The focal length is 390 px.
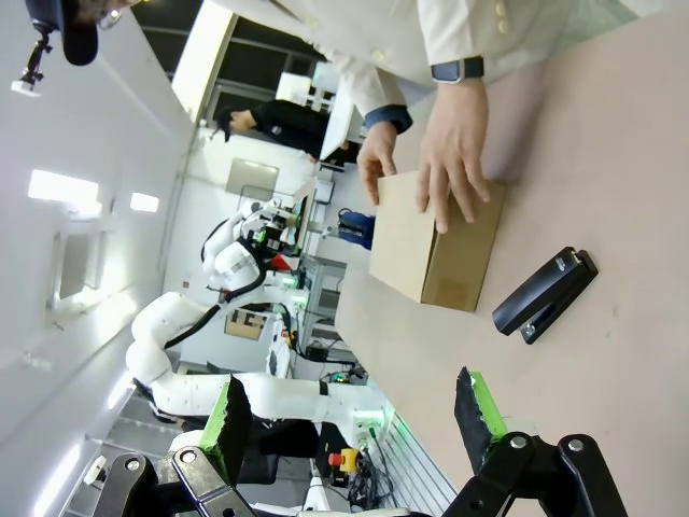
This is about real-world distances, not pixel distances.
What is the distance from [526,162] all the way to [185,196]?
20.626 ft

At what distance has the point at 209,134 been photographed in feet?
19.724

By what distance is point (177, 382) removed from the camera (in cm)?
96.0

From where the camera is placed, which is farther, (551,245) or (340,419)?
(340,419)

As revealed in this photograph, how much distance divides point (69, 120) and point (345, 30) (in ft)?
8.180

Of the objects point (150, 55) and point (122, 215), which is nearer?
point (150, 55)

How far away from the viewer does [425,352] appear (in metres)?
0.641

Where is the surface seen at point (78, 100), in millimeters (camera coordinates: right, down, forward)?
(-1868, -1174, 2114)

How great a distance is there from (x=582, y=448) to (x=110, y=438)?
481.4cm

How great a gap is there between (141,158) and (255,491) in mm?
3808

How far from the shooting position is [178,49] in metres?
5.528

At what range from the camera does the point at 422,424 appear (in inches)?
23.31

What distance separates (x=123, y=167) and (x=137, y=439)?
3.003 m

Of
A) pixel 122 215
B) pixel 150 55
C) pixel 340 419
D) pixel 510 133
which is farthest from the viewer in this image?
pixel 122 215

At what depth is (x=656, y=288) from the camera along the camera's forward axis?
0.256 metres

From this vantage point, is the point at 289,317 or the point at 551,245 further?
the point at 289,317

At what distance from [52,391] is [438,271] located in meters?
3.262

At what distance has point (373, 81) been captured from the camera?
0.733 m

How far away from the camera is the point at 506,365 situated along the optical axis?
0.436m

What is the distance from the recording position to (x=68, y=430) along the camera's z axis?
268.9 centimetres

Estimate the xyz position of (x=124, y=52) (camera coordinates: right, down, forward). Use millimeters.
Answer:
(-1821, -1784, 2526)

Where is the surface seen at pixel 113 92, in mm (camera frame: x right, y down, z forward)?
(-1919, -1462, 2626)

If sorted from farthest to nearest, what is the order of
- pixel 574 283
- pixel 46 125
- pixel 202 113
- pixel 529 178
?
1. pixel 202 113
2. pixel 46 125
3. pixel 529 178
4. pixel 574 283
